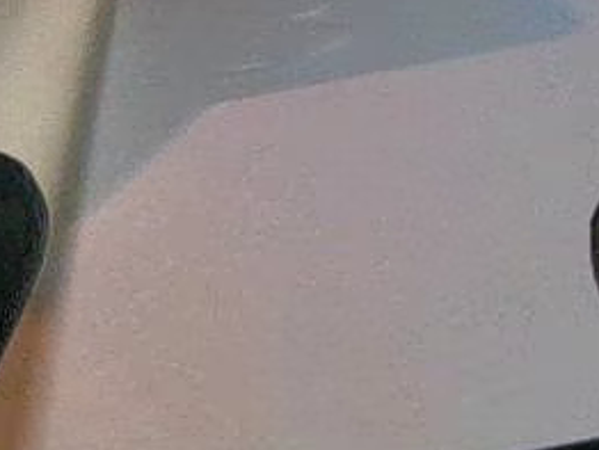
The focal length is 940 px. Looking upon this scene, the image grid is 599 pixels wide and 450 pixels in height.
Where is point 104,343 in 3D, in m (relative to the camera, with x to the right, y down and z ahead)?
(-0.074, 0.045, 0.358)

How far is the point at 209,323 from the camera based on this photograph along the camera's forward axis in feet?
1.174

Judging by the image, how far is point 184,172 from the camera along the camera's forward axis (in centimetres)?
46.0

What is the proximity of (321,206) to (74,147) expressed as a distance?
0.166m

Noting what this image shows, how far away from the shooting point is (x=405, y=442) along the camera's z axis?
297 mm

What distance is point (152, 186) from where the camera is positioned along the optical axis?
0.454 m

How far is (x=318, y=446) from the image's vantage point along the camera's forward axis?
11.85 inches

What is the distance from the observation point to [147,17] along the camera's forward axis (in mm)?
694

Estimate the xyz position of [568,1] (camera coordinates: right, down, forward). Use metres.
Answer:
(0.166, -0.138, 0.567)

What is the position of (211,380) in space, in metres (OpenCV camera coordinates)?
(-0.031, 0.054, 0.332)

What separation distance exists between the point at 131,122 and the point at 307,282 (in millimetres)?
196

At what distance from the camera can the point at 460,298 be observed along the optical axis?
34.6 centimetres

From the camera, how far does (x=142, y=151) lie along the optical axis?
486mm

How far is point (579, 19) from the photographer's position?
0.539 m
